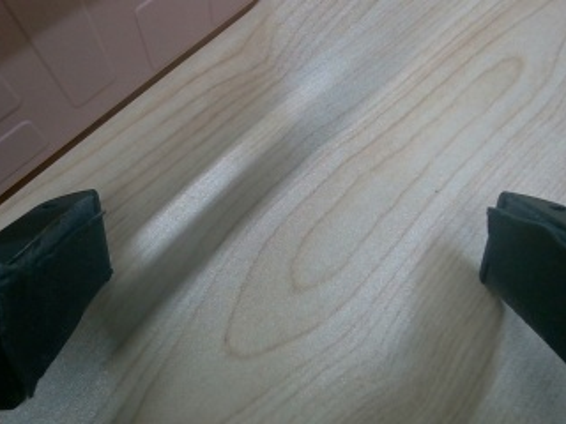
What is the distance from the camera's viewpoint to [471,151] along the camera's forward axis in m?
0.113

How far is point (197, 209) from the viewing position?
3.98 inches

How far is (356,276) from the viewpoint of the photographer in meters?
0.097

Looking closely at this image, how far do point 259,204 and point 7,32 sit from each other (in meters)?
0.065

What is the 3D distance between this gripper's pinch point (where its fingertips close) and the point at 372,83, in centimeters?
4.9

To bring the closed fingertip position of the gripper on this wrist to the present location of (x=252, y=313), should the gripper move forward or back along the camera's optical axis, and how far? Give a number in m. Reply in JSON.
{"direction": "back", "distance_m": 0.020}

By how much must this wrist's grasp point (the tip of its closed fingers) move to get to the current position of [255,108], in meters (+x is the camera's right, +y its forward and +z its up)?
(-0.013, 0.003, 0.033)

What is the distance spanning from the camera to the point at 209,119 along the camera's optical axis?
112 mm

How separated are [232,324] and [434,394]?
48 mm

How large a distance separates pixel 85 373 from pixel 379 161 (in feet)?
0.300

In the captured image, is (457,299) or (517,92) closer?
(457,299)

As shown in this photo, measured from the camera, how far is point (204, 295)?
92mm

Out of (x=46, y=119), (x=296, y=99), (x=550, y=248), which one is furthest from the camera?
(x=296, y=99)

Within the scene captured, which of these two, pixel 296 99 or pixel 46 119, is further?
pixel 296 99

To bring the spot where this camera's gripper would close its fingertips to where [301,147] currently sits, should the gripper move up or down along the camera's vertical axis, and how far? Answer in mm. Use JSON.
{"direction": "up", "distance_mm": 20}

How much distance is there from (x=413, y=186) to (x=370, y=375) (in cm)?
5.1

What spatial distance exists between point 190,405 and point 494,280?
2.90 inches

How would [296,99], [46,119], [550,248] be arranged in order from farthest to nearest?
[296,99], [46,119], [550,248]

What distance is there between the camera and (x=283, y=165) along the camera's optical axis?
0.354 feet

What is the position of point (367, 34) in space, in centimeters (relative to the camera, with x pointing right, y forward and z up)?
(2.8, 12.9, 5.9)

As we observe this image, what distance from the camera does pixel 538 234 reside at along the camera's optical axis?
0.071m

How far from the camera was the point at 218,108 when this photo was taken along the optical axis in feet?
0.374

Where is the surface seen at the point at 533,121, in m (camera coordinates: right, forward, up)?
(0.075, 0.118, 0.027)

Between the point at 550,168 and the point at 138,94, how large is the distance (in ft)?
0.401

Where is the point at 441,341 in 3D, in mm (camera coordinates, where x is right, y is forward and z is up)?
(37, 92, -31)

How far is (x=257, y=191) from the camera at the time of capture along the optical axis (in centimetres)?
10.4

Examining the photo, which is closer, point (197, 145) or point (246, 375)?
point (246, 375)
